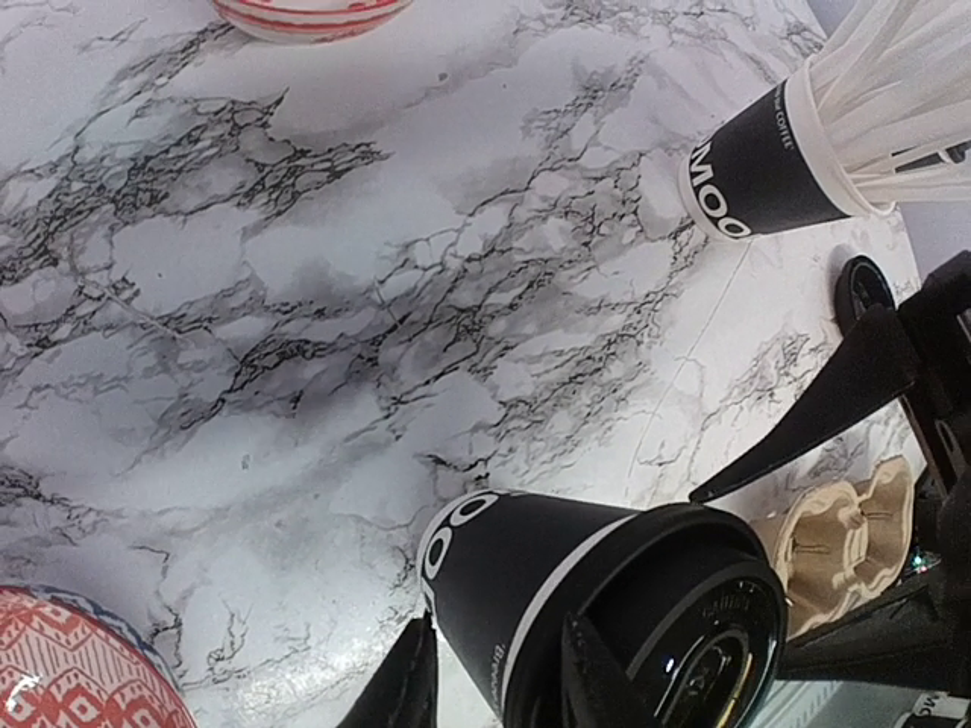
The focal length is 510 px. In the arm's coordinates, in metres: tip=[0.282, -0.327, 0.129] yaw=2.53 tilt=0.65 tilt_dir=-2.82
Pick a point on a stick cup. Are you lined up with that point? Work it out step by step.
Stick cup: at (773, 160)
Spot straight below the gripper: (381, 526)
Gap right in the image ≈ 0.167 m
Gap up in the image ≈ 0.165 m
Image right, in the arm's axes = (cos(yaw), sin(yaw)) = (cos(2.53), sin(2.53)) = (-0.819, 0.574)
Image up, in the arm's axes = (-sin(yaw), cos(yaw)) = (-0.574, -0.819)
Move = gap right * image right + gap up * image up = 0.167 * (-0.819, 0.574) + 0.165 * (-0.574, -0.819) = (-0.231, -0.039) m
New position = tip + move = (0.282, -0.327) + (-0.231, -0.039) = (0.051, -0.366) m
Distance to move = sqrt((-0.231)^2 + (-0.039)^2) = 0.234 m
Lined up (within 0.02 m)? 0.234 >= 0.02, so no
